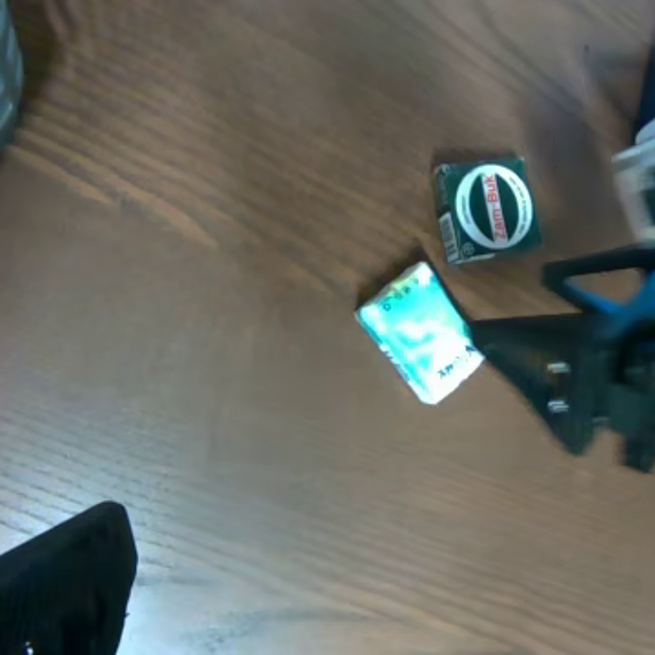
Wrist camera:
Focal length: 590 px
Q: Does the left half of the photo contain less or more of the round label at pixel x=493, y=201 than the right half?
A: less
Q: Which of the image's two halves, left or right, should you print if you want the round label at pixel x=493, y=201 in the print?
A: right
